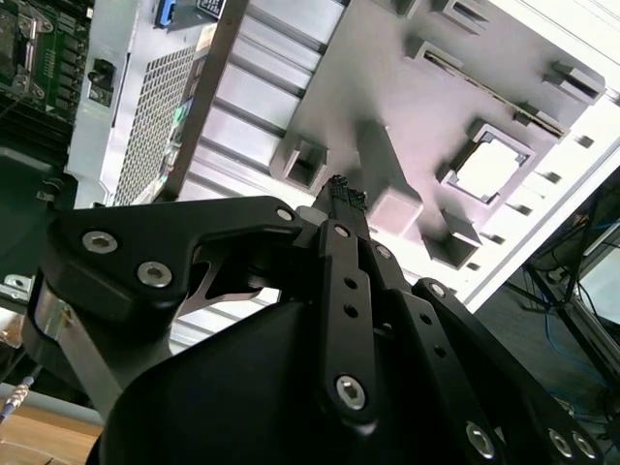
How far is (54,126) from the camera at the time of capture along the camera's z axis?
0.331 m

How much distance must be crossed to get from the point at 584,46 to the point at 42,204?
45.3cm

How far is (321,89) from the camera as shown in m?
0.325

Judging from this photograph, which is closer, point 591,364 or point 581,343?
point 581,343

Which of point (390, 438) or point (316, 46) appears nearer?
point (390, 438)

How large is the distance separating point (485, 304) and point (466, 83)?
1.426 metres

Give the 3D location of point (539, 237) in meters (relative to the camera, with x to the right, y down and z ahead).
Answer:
(0.242, 0.008, 0.401)

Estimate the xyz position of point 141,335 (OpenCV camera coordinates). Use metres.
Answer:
(-0.031, 0.020, 0.072)

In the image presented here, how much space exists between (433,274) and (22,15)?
43.8cm

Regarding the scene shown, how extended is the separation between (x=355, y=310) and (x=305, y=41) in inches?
11.12

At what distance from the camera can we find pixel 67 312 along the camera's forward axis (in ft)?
0.240

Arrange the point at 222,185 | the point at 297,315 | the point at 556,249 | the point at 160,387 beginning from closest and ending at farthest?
the point at 160,387, the point at 297,315, the point at 222,185, the point at 556,249

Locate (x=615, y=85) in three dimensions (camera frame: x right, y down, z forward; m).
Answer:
(0.257, -0.121, 0.317)

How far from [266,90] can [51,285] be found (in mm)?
290

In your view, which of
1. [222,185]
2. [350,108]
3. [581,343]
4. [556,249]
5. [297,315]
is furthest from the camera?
[556,249]

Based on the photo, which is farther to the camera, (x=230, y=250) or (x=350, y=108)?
(x=350, y=108)

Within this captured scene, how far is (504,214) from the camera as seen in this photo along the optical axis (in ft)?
1.272

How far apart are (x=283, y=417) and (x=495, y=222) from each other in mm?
386

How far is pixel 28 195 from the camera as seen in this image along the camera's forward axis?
0.311m

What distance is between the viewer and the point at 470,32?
284mm

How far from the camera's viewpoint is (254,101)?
1.103 ft

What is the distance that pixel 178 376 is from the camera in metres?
0.060

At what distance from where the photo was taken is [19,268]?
23.6cm
